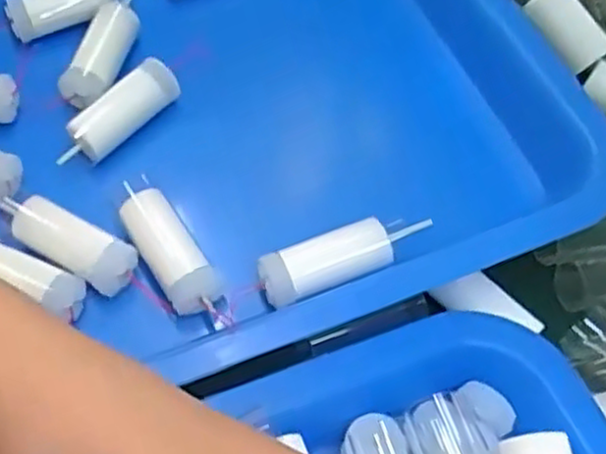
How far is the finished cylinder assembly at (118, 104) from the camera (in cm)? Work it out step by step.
Opposite edges: (56, 163), (171, 70)
Actual size ≈ 6.2 cm
Size in pixels = √((171 − 56)² + (163 − 70)²) = 148 px
Focal length ≈ 730 px
Distance from the camera = focal length × actual size / size in pixels = 730 × 6.2 / 148 = 30.6 cm
